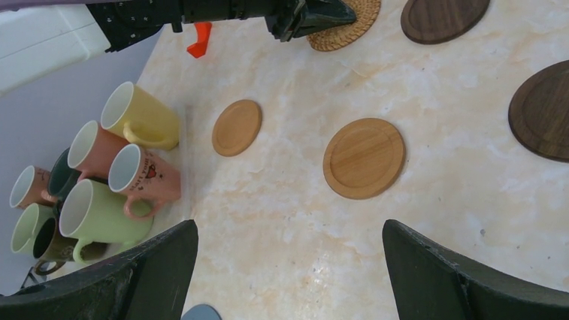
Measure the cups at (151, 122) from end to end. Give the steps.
True size ≈ 12.1 cm
Opposite edges: (107, 101), (179, 136)
Size in the image = √((179 - 107)² + (136 - 101)²) = 80 px
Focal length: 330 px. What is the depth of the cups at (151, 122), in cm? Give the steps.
Distance from the camera = focal length × true size / size in the image = 330 × 12.1 / 80 = 49.9 cm
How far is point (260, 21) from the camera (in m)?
0.540
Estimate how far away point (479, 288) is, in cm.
7.5
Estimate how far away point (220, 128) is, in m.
0.488
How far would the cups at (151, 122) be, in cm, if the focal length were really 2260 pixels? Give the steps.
Distance from the camera = focal length × true size / size in the image = 2260 × 12.1 / 80 = 341.8 cm
